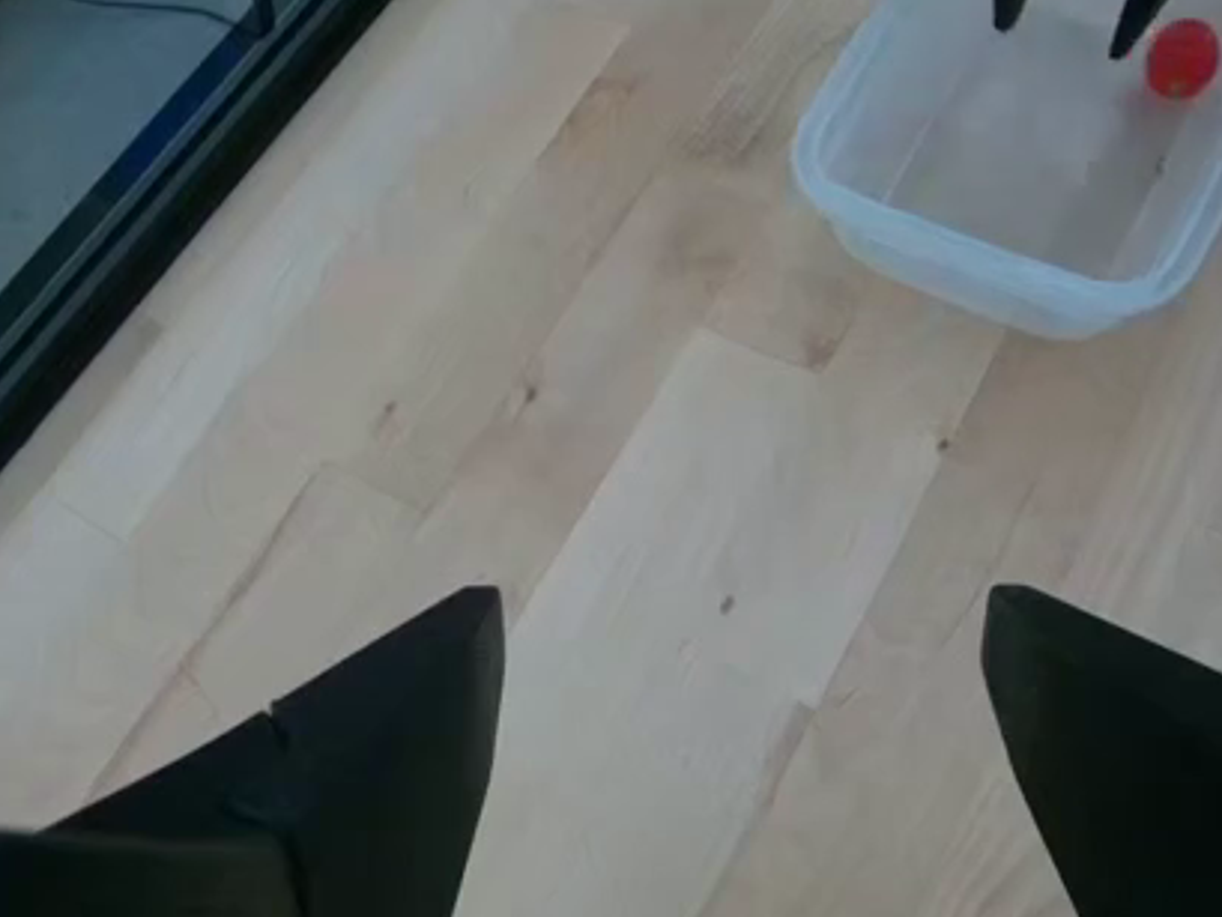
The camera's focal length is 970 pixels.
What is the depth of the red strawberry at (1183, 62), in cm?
32.3
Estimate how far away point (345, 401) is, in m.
0.345
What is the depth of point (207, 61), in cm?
165.9
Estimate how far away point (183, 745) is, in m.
0.304
